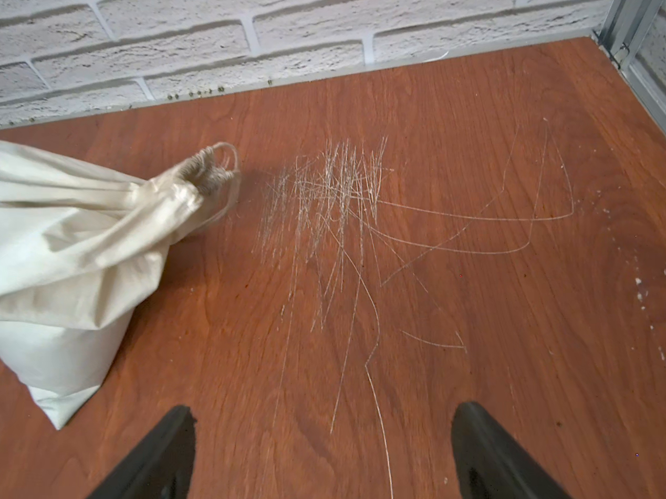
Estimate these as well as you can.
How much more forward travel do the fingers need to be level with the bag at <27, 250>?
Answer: 9.4 centimeters
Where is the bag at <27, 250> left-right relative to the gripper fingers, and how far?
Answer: 15.6 centimeters left
